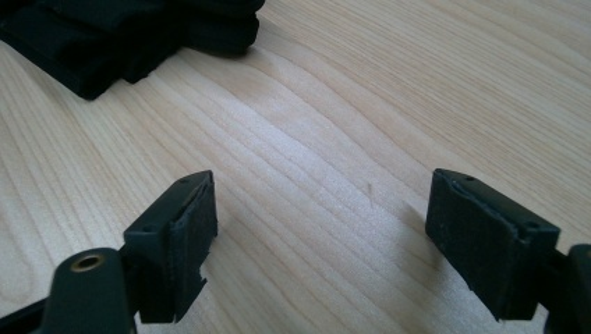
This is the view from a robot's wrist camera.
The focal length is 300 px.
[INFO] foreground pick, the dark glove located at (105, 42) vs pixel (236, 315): pixel (236, 315)
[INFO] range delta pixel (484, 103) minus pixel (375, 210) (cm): 2.5
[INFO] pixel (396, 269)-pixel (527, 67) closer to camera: pixel (396, 269)
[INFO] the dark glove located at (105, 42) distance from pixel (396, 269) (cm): 14.6
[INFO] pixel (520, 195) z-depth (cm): 11.1
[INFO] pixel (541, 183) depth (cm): 11.3
